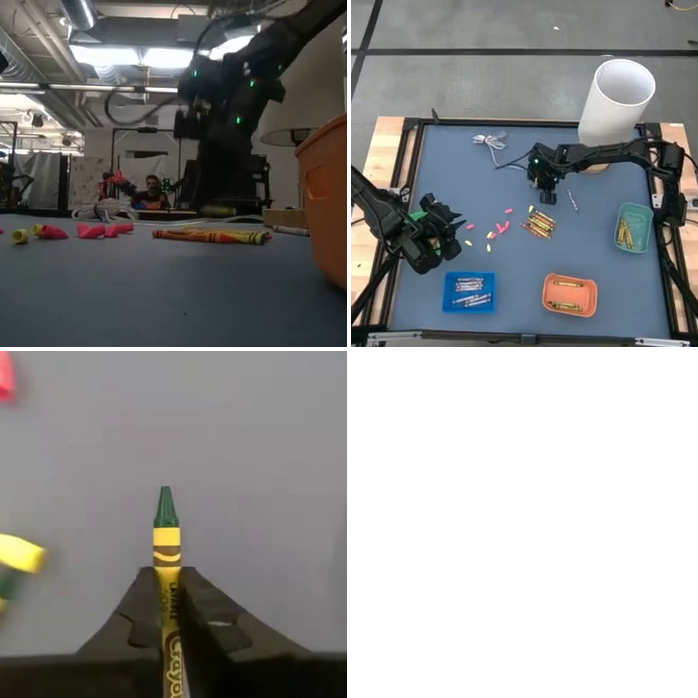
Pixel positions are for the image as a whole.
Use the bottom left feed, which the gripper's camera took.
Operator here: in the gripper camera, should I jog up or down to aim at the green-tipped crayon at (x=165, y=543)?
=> up
